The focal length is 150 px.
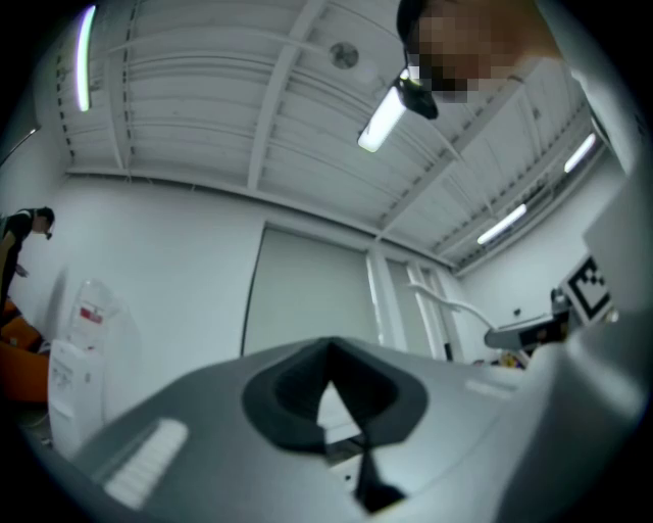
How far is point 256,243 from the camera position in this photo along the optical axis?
1.411m

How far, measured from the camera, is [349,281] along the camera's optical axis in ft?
6.247

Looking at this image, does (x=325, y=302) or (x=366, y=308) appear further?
(x=366, y=308)

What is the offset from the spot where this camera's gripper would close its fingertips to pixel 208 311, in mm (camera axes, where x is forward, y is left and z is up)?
(822, 871, -303)

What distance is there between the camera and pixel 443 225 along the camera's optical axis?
238.7 centimetres

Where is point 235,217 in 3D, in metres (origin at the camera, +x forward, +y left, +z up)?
(1.447, 0.967, 0.477)

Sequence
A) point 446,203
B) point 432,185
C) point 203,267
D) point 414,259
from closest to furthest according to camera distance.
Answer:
point 203,267 < point 432,185 < point 446,203 < point 414,259

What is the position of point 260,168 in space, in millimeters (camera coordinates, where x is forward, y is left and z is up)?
(1369, 683, 974)

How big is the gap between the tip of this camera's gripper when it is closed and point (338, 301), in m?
1.608

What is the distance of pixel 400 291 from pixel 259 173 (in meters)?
2.508

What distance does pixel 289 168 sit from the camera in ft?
4.979

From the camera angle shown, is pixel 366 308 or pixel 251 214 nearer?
pixel 251 214

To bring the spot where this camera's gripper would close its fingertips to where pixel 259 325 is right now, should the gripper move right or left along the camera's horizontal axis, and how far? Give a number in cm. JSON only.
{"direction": "left", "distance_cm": 57.7}

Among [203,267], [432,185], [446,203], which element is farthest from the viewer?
[446,203]

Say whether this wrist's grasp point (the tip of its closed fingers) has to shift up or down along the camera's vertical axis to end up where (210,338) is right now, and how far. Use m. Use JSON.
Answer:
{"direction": "down", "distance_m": 0.475}

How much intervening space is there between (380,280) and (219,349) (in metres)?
1.876

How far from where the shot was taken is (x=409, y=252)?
269.5 cm

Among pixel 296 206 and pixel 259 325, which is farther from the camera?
pixel 296 206

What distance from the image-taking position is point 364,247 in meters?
2.307

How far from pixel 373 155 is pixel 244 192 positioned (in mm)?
1484

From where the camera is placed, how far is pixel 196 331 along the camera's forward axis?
2.694 ft

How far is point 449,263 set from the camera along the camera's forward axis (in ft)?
10.567

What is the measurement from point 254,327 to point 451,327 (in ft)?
10.988

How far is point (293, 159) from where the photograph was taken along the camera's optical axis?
1.443 meters

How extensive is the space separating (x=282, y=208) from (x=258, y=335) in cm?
144.0

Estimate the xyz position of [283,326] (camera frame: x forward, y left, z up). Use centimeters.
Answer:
(127.3, 38.7, -56.8)

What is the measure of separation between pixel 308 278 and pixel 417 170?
187.0cm
